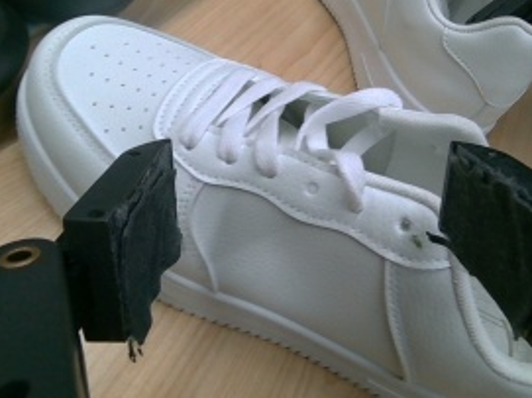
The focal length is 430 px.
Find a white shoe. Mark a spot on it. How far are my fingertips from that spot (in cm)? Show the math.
Where the fingertips would meet: pixel (305, 170), depth ≈ 11.2 cm
White shoe: pixel (311, 265), depth ≈ 15.1 cm
Ahead = object depth - fingertip depth = 15.1 - 11.2 = 3.9 cm
Right of the fingertips ≈ 0.6 cm
Down from the fingertips ≈ 3.5 cm
Straight-line distance = √(ahead² + right² + down²) = √(3.9² + 0.6² + 3.5²) = 5.3 cm
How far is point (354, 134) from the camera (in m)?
0.17
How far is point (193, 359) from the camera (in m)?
0.18
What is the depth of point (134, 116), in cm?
16.8
